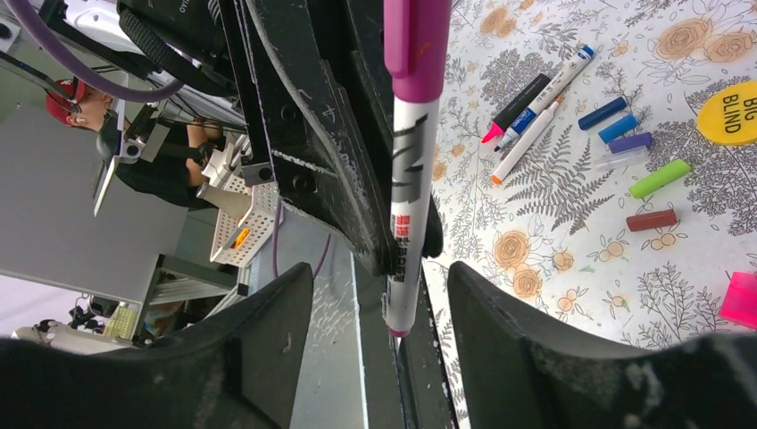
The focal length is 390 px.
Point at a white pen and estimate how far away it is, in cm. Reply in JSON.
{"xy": [543, 120], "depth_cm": 40.9}
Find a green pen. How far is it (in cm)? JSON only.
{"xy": [671, 172], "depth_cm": 29.4}
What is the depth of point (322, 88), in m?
0.126
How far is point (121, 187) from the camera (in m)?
2.261
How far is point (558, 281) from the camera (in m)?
0.340
